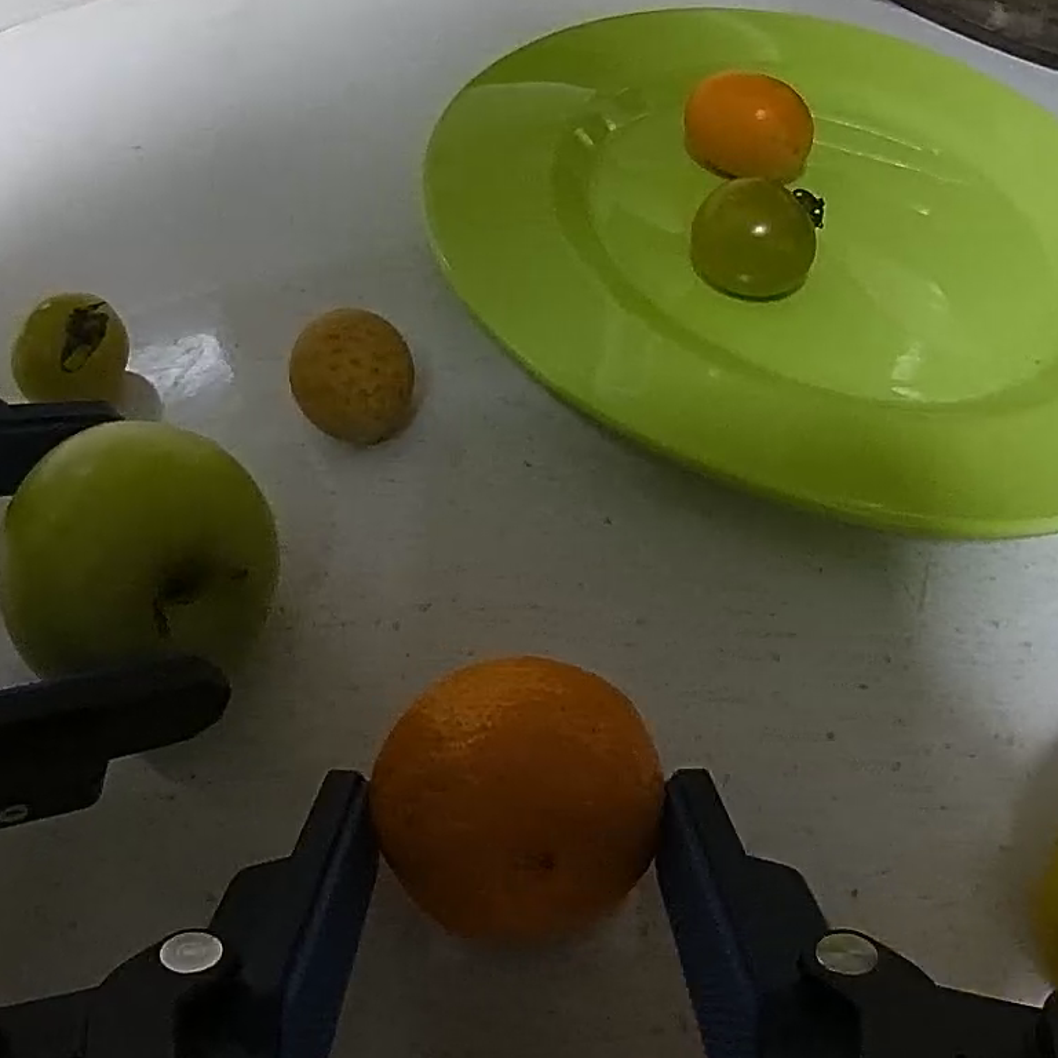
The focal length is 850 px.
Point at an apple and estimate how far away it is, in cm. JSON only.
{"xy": [141, 532], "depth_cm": 11.6}
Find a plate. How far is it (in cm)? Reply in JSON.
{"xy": [989, 351], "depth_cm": 18.0}
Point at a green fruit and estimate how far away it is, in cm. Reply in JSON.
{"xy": [72, 346], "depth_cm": 16.9}
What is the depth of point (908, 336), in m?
0.183
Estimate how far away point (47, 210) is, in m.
0.235
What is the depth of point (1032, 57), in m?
0.284
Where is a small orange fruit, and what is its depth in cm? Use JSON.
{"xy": [515, 799], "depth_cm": 10.1}
